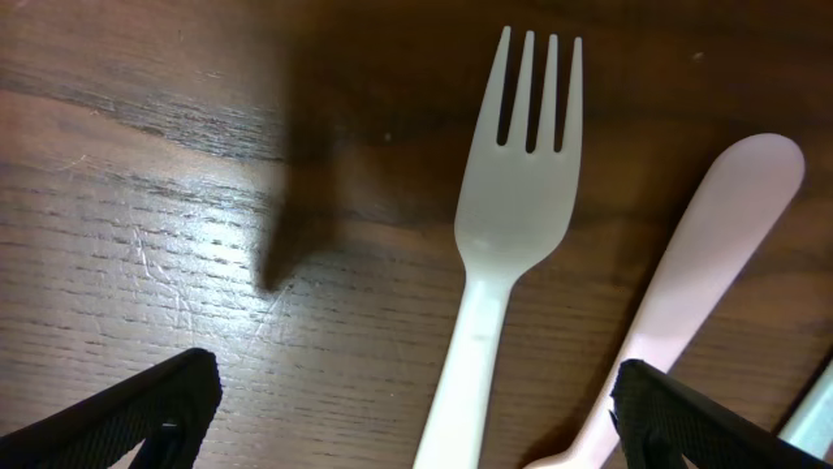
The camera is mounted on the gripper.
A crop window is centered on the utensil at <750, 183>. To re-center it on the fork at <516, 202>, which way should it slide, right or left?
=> Left.
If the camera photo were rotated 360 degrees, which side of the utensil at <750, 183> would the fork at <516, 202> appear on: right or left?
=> Left.
